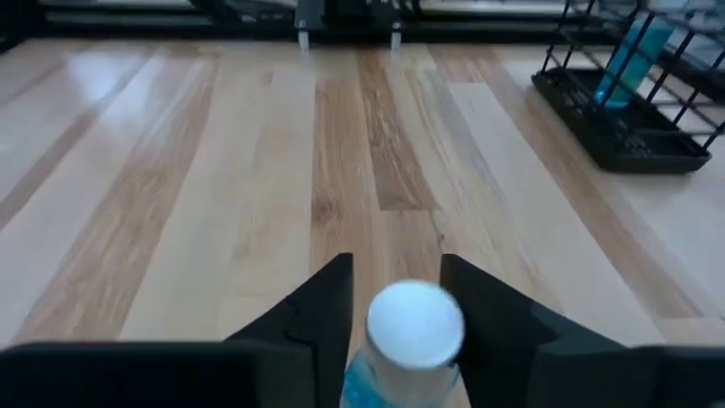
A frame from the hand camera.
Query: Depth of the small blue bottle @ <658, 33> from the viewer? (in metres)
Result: 0.274 m.
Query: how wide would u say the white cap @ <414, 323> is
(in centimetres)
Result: 2.2 cm
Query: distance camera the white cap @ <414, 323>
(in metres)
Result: Roughly 0.080 m.
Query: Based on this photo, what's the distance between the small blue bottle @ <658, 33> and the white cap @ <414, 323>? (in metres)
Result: I get 0.327 m.
